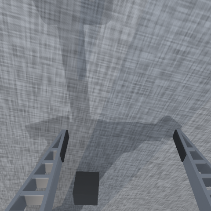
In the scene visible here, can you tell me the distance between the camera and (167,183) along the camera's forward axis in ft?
0.76

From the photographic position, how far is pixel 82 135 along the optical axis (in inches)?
6.65

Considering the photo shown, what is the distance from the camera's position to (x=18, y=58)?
4.67 inches

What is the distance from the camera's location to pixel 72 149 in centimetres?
18.4

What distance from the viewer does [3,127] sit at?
6.45 inches

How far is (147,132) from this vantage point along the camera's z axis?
0.17 m

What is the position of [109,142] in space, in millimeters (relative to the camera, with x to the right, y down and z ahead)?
(4, 38, 176)

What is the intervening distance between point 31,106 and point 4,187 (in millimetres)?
168

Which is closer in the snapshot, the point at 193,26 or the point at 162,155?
the point at 193,26

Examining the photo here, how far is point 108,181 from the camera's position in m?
0.23

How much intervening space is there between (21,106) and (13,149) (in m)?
0.07

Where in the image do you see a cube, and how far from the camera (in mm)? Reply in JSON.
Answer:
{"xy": [86, 188], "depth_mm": 197}

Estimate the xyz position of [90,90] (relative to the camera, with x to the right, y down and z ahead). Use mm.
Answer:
(-12, -11, 135)

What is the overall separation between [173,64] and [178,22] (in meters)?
0.03

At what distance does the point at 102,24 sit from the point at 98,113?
0.07 metres

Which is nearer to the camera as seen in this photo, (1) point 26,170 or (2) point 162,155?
(2) point 162,155

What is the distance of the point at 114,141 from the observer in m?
0.17
